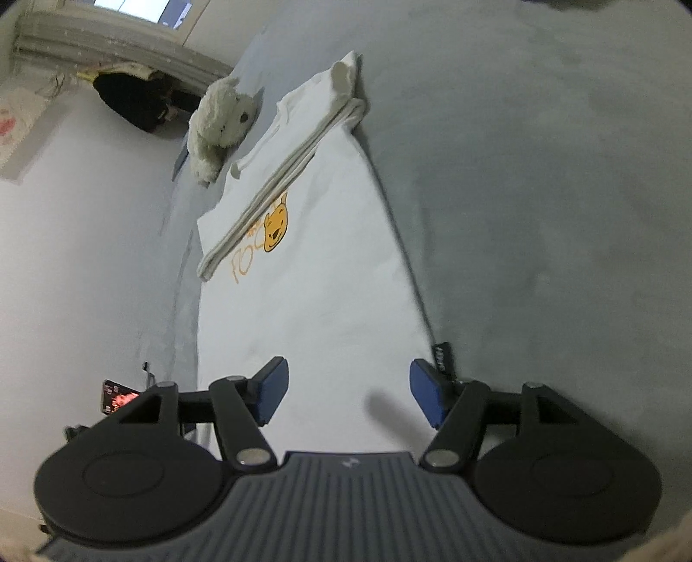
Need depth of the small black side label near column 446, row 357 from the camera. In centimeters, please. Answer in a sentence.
The small black side label near column 446, row 357 appears at a camera distance of 14.3 cm.

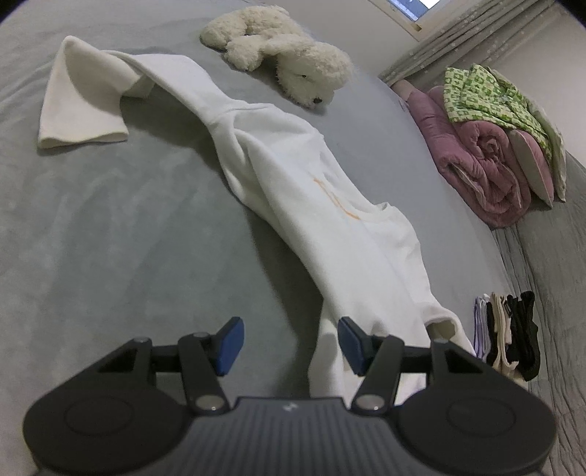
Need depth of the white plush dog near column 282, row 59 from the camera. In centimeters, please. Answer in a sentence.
The white plush dog near column 282, row 59 appears at a camera distance of 34.0 cm.

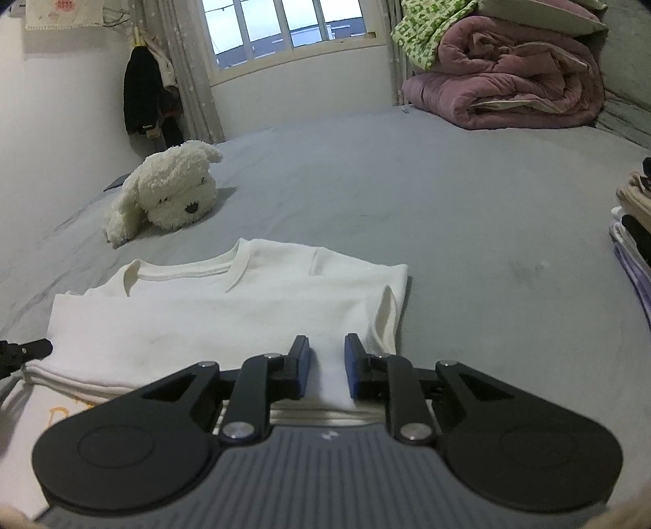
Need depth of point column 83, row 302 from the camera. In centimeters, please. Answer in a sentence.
Point column 83, row 302 appears at a camera distance of 22.8 cm.

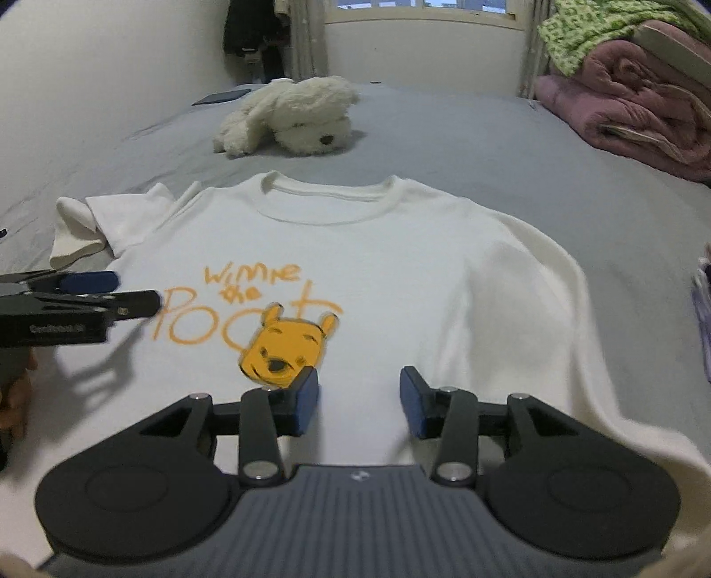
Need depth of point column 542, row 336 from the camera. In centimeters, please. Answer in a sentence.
Point column 542, row 336 appears at a camera distance of 14.0 cm.

